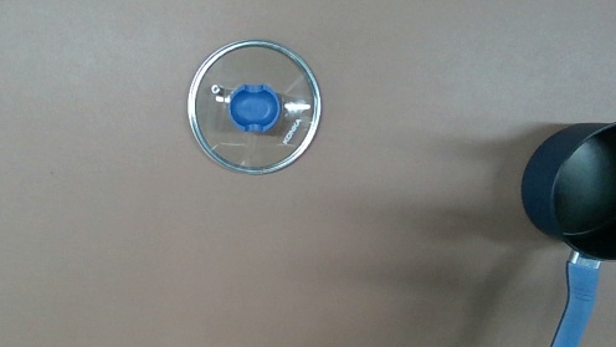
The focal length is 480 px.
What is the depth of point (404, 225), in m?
0.665
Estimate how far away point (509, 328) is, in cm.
69.5
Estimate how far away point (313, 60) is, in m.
0.620
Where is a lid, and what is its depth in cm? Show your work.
Location: (253, 93)
Edges: (253, 40), (253, 173)
Apparent span = 173 − 40 = 133 px
Real span ≈ 17.1 cm
Distance from the camera = focal length × real span / apparent span = 480 × 17.1 / 133 = 61.7 cm
